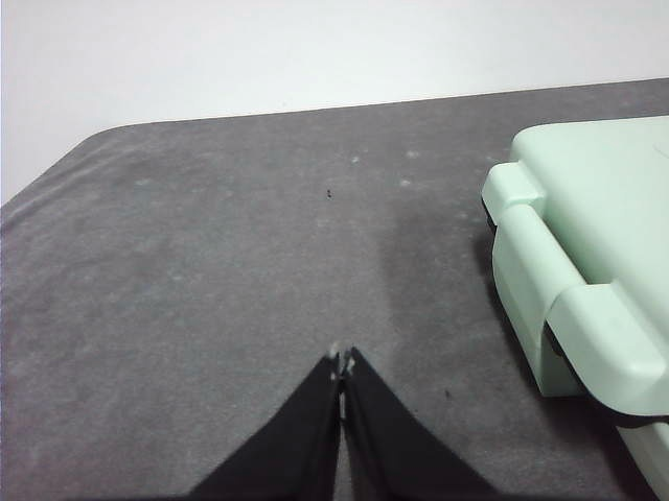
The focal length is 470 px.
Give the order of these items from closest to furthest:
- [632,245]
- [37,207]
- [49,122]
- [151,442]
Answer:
[632,245], [151,442], [37,207], [49,122]

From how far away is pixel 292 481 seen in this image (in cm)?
6.9

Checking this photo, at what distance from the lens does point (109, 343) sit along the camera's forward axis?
31.4 cm

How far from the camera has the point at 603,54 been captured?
0.666m

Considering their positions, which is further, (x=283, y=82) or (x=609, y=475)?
(x=283, y=82)

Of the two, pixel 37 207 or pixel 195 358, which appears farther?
pixel 37 207

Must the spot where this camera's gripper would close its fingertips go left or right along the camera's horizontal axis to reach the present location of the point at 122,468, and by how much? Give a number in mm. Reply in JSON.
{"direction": "left", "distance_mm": 110}

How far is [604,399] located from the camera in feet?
0.567

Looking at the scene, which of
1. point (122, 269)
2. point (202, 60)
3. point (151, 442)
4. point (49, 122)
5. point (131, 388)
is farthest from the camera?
point (49, 122)

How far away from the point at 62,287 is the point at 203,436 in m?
0.203

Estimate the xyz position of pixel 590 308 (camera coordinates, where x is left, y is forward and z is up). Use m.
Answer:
(-0.098, 0.189, -0.023)

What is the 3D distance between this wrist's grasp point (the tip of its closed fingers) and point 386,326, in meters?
0.184

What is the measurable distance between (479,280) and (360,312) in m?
0.089

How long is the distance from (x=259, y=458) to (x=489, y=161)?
0.469m

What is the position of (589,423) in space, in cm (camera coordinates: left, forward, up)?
(-12.1, 23.5, -8.5)

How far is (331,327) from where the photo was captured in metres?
0.309

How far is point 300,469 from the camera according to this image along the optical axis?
0.234 ft

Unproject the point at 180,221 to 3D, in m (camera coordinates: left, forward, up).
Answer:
(0.152, 0.445, 0.027)

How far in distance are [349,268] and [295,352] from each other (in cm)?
9.0

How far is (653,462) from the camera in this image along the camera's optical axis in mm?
174

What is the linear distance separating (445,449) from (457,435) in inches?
6.92

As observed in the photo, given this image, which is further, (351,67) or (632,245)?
(351,67)

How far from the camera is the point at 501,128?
0.567 m

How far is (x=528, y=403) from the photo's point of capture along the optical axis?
248 millimetres

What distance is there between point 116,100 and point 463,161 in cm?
50.5

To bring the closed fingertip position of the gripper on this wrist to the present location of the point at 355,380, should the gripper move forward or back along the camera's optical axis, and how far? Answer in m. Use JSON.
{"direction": "back", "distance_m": 0.023}

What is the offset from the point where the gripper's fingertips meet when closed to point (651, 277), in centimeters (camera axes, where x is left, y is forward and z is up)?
(-12.1, 6.5, 1.9)
